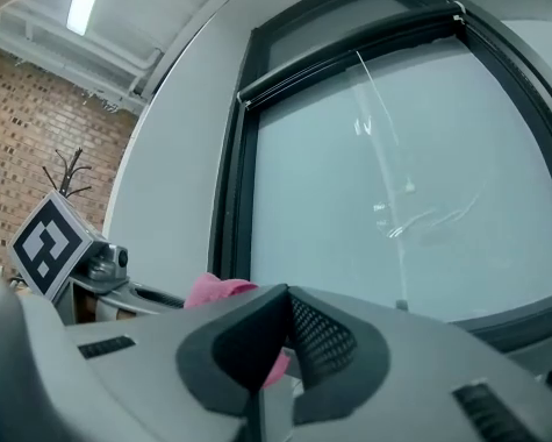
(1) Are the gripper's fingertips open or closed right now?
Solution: Closed, or nearly so
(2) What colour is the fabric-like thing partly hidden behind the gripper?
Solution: Pink
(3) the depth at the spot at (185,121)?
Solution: 18.0 inches.
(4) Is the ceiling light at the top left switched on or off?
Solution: Switched on
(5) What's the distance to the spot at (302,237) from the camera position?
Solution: Maybe 16.7 inches.
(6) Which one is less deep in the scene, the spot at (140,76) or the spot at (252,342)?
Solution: The spot at (252,342).
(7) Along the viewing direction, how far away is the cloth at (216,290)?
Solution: Around 6.0 inches.
